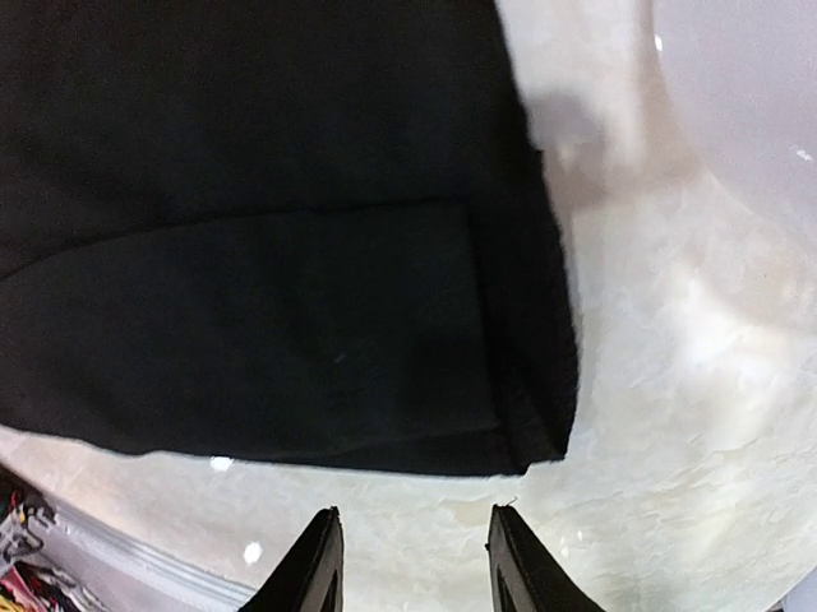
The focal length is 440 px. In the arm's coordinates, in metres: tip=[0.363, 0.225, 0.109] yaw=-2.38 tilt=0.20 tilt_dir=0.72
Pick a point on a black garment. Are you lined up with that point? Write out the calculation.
Black garment: pixel (282, 251)
Where the gripper would land: (456, 350)
Error right in the picture ≈ -0.070 m
Error up in the picture ≈ 0.038 m
Picture right, in the arm's axes = (cos(yaw), sin(yaw)) = (cos(-2.38), sin(-2.38)) = (-0.724, -0.690)
Picture up, in the arm's axes = (-sin(yaw), cos(yaw)) = (0.690, -0.724)
Move = error right * picture right + error up * picture up = -0.070 * (-0.724, -0.690) + 0.038 * (0.690, -0.724) = (0.077, 0.021) m
Target = tip + move = (0.363, 0.225) + (0.077, 0.021) = (0.440, 0.246) m
Distance to move = sqrt(0.077^2 + 0.021^2) = 0.080 m
Lined up (within 0.02 m)? 0.080 >= 0.02, so no
